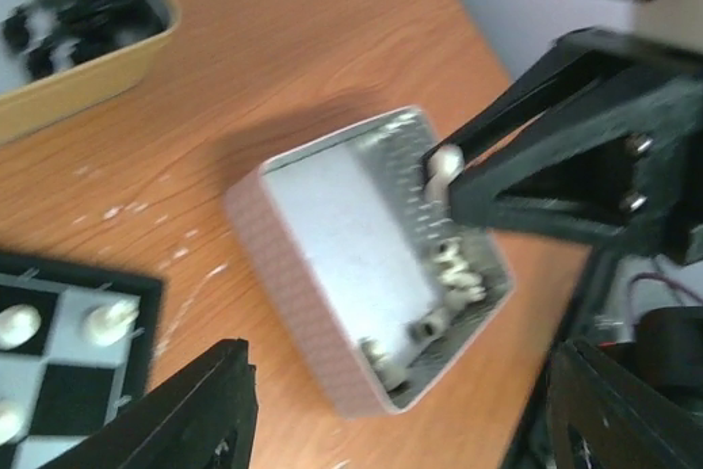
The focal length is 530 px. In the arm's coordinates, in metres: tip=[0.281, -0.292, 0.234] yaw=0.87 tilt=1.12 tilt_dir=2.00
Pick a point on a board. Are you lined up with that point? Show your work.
Board: at (69, 382)
Spot straight below the gripper: (85, 439)
Gap right in the image ~ -0.016 m
Gap up in the image ~ 0.022 m
Image right, in the arm's axes = (cos(yaw), sin(yaw)) = (cos(0.87), sin(0.87)) = (0.645, 0.764)
Image up, in the arm's axes = (-sin(yaw), cos(yaw)) = (-0.764, 0.645)
Move = gap right * image right + gap up * image up = -0.016 * (0.645, 0.764) + 0.022 * (-0.764, 0.645) = (-0.027, 0.002) m
Goal = tip + move = (0.281, -0.292) + (-0.027, 0.002) = (0.254, -0.290) m
Distance to move = sqrt((-0.027)**2 + 0.002**2) = 0.027 m
Lined up (within 0.02 m)? 0.027 >= 0.02, so no
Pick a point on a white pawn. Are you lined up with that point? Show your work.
White pawn: at (15, 324)
Spot straight below the gripper: (85, 439)
Gap right in the image ~ -0.044 m
Gap up in the image ~ 0.041 m
Image right, in the arm's axes = (cos(yaw), sin(yaw)) = (cos(0.87), sin(0.87)) = (0.645, 0.764)
Image up, in the arm's axes = (-sin(yaw), cos(yaw)) = (-0.764, 0.645)
Move = gap right * image right + gap up * image up = -0.044 * (0.645, 0.764) + 0.041 * (-0.764, 0.645) = (-0.060, -0.007) m
Goal = tip + move = (0.281, -0.292) + (-0.060, -0.007) = (0.221, -0.299) m
Distance to move = sqrt((-0.060)**2 + (-0.007)**2) = 0.060 m
Lined up (within 0.02 m)? 0.060 >= 0.02, so no
